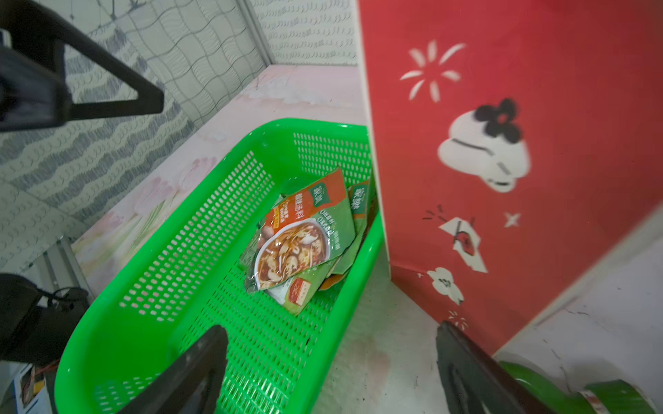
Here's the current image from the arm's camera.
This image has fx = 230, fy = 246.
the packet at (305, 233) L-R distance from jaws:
left by 3.0 cm
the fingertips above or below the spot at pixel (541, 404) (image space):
above
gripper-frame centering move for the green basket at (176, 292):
left by 20.6 cm, down by 15.1 cm
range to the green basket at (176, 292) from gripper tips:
30.3 cm
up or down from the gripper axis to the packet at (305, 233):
down
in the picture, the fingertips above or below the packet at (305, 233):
below
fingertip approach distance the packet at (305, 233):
16.7 cm
